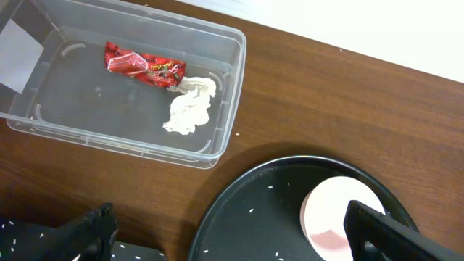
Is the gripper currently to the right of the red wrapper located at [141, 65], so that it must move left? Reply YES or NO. YES
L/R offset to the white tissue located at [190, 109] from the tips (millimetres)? 66 millimetres to the left
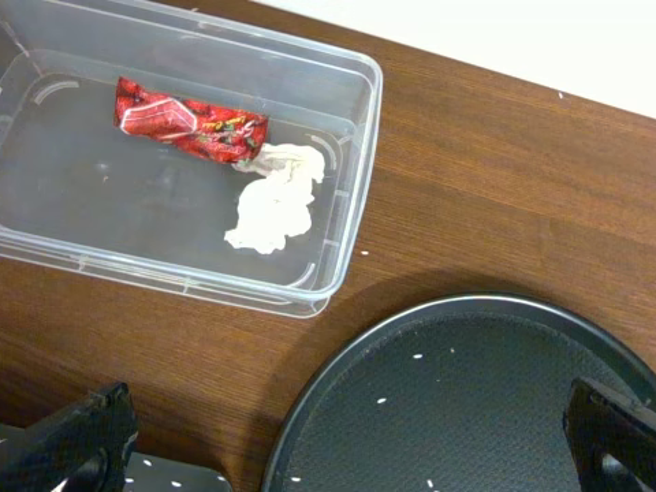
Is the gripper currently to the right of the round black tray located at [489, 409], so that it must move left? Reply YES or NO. NO
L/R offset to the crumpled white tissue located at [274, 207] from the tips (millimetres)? 66 millimetres to the left
